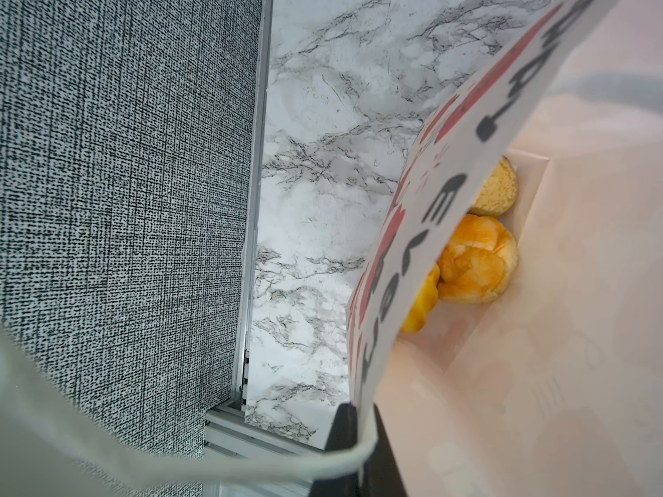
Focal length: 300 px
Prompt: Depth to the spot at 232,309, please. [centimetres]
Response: 47.8 cm

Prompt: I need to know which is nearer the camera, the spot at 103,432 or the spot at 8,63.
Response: the spot at 8,63

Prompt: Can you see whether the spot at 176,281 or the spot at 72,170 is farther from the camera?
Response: the spot at 176,281

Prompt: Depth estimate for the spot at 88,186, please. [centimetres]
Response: 30.2 cm

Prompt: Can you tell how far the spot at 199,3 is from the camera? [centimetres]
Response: 38.6 cm

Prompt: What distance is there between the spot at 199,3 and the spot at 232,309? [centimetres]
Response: 39.2 cm

